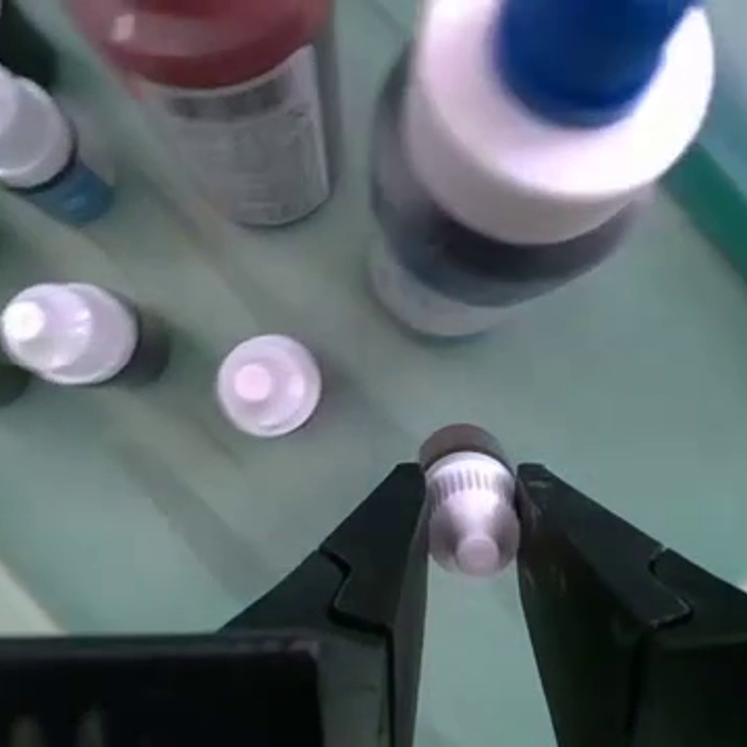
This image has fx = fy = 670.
The physical width of the white cap located at x=268, y=376 comes out to 18 mm.
The distance from the larger red bottle located at x=223, y=63 to the white cap located at x=268, y=376 is 53 mm.
Seen from the camera, the white cap located at x=268, y=376 lies at a depth of 118 mm.
